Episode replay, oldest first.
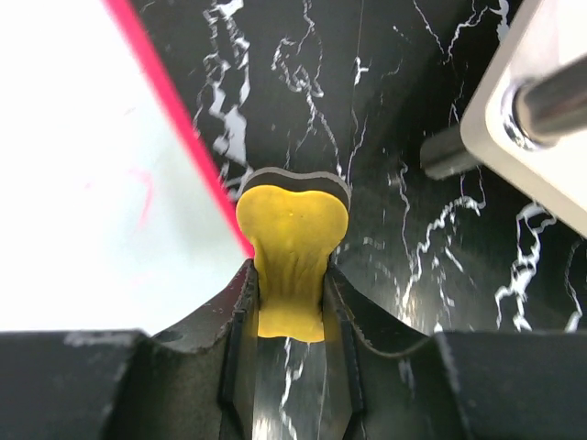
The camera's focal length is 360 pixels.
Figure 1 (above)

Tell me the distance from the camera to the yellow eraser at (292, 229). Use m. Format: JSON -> {"result_m": 0.118}
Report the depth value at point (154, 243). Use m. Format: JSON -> {"result_m": 0.192}
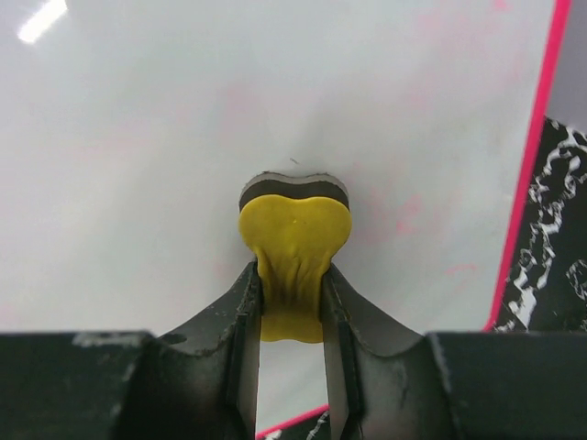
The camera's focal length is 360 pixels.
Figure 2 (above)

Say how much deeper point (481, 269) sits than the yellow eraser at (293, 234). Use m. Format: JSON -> {"result_m": 0.079}
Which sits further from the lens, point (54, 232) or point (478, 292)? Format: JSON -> {"result": "point (478, 292)"}
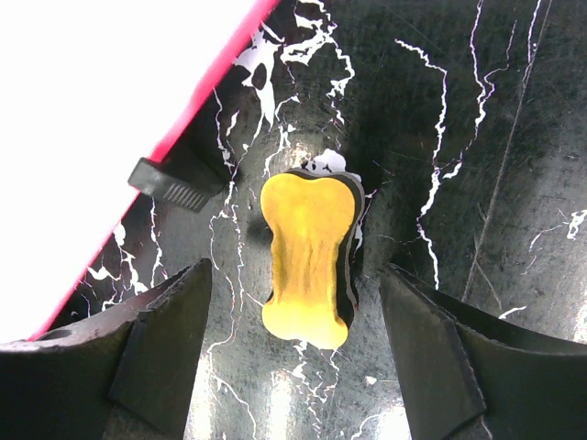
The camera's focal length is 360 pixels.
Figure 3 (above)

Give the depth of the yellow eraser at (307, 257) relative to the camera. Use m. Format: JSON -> {"result_m": 0.140}
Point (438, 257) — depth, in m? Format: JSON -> {"result_m": 0.143}
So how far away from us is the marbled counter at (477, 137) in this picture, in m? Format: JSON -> {"result_m": 0.126}
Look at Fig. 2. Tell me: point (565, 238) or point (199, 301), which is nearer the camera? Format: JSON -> {"result": "point (199, 301)"}
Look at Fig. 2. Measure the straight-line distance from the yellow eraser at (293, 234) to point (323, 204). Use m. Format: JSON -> {"result_m": 0.014}
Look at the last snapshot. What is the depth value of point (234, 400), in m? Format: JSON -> {"result_m": 0.206}
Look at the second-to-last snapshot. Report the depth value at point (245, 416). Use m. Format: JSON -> {"result_m": 0.091}
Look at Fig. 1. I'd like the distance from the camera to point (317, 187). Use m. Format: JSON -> {"result_m": 0.115}
